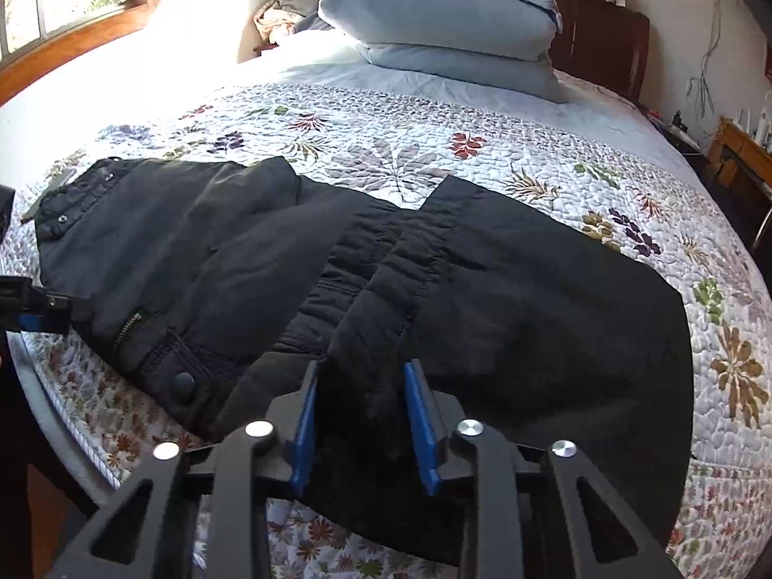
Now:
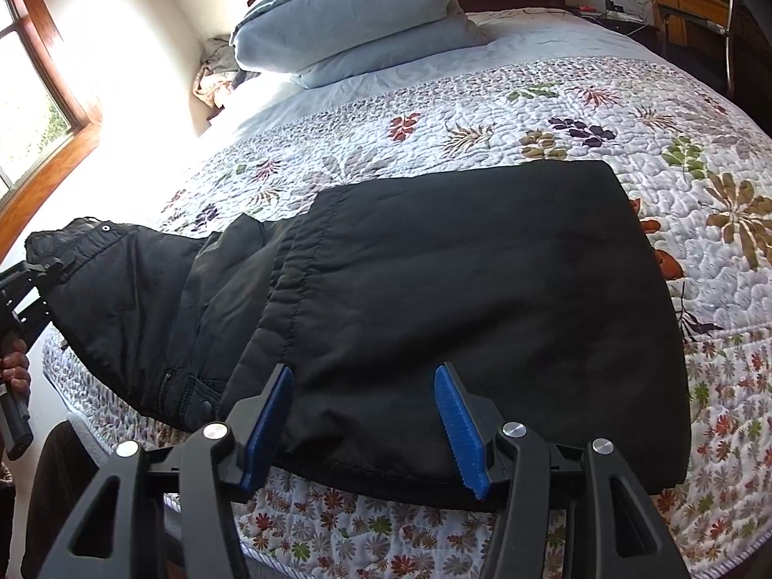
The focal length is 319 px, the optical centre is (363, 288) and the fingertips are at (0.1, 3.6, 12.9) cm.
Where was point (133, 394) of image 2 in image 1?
[84, 318]
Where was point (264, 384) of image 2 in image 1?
[301, 381]
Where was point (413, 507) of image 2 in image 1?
[410, 557]
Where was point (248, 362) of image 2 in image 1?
[288, 350]
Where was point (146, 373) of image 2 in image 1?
[107, 299]
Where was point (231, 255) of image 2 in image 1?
[258, 199]
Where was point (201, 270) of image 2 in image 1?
[216, 202]
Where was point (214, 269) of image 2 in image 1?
[234, 207]
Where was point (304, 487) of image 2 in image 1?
[287, 507]
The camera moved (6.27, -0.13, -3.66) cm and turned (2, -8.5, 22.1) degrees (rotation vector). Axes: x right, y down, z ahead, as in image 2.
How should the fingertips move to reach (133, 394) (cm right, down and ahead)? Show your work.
Match in image 1: (84, 318)
Lens distortion: too large to triangulate
Estimated depth ≈ 21.2 cm
Right of the camera ≈ -20.0 cm
Down from the camera ≈ 9.2 cm
From the fingertips = (right, down, depth) - fingertips = (-20.0, 9.2, 21.2) - (0.1, 3.6, 12.9) = (-20.1, 5.6, 8.3) cm
Between the fingers? no
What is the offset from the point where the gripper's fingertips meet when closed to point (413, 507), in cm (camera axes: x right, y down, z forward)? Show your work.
Match in image 1: (410, 557)
Lens distortion: too large to triangulate
Estimated depth ≈ 14.0 cm
Right of the camera ≈ 2.7 cm
Down from the camera ≈ 11.8 cm
From the fingertips = (right, down, depth) - fingertips = (2.7, 11.8, 14.0) - (0.1, 3.6, 12.9) = (2.6, 8.2, 1.1) cm
Between the fingers? no
